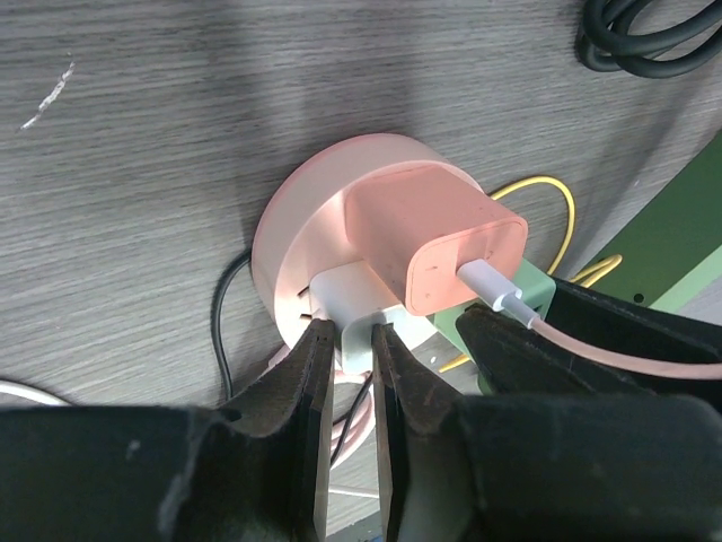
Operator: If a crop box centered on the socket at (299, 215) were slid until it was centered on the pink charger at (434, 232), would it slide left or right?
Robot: right
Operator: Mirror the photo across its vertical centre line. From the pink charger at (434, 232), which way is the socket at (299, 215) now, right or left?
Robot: right
